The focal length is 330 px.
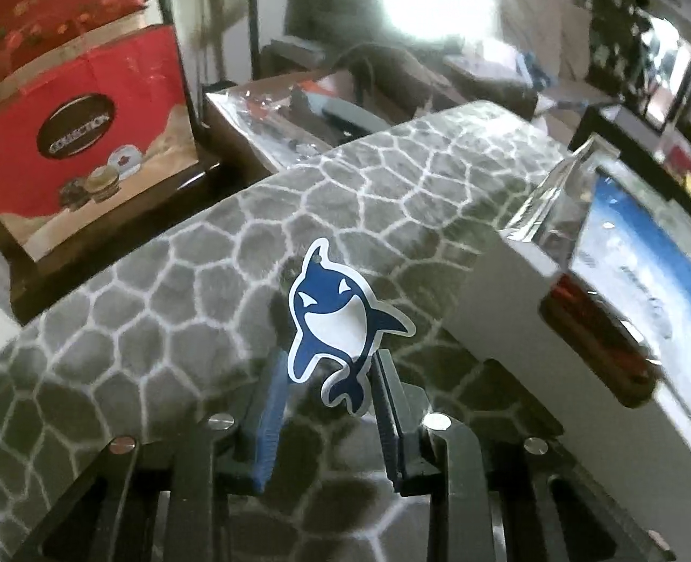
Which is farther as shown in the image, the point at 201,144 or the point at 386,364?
the point at 201,144

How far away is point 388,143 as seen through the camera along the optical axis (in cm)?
22.9

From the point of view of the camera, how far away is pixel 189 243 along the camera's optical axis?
0.525 ft

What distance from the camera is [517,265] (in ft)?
0.316

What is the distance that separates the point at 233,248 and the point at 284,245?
26 millimetres

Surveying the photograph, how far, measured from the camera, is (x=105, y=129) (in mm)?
322

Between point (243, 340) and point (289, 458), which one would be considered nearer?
point (289, 458)

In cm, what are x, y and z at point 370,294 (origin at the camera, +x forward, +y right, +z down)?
(14.4, 1.1, 0.6)

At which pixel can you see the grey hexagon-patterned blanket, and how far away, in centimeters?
(170, 316), 13.7 centimeters

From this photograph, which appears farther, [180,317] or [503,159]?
[503,159]

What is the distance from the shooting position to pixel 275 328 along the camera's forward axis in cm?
14.0

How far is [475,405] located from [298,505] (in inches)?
3.24

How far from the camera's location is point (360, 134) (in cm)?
52.0

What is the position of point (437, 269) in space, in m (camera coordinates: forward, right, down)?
(0.167, 0.048, -0.006)

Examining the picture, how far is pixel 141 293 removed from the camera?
141mm

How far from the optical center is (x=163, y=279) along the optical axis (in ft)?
0.482

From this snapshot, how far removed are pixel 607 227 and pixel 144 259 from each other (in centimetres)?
21.9

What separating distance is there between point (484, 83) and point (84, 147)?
0.598m
